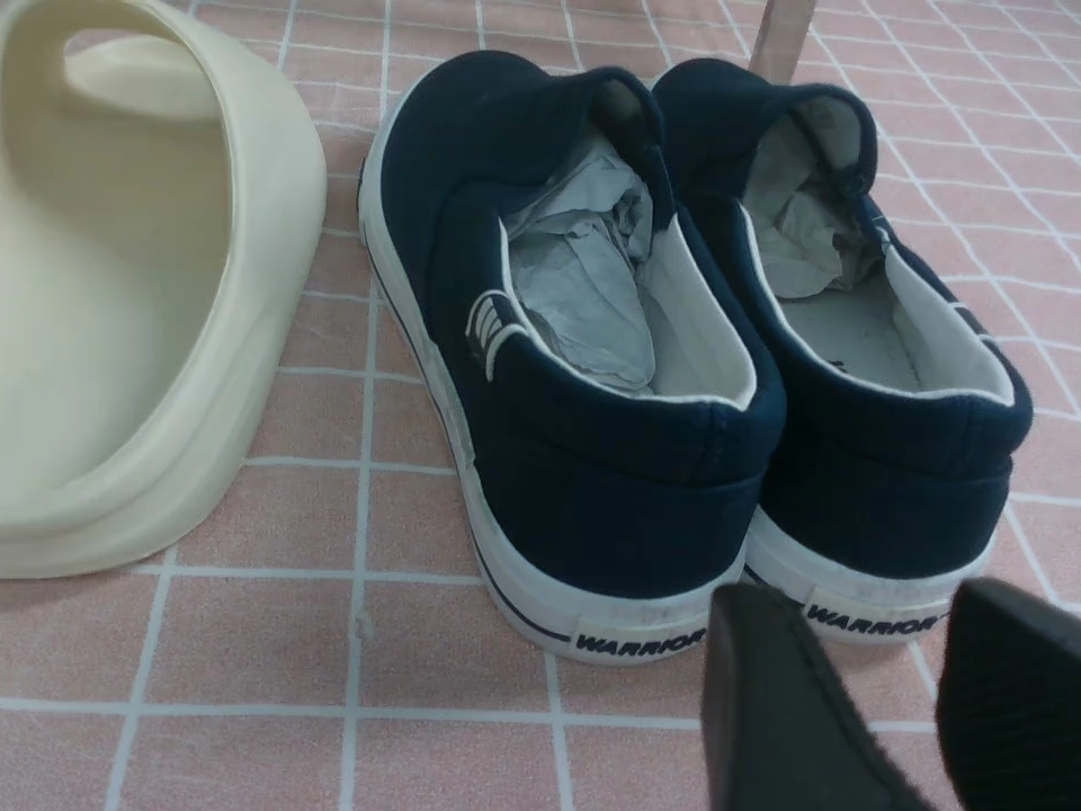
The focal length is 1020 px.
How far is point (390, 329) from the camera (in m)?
0.406
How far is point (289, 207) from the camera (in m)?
0.347
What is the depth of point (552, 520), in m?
0.277
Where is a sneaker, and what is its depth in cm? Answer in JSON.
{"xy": [614, 429], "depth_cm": 25.2}
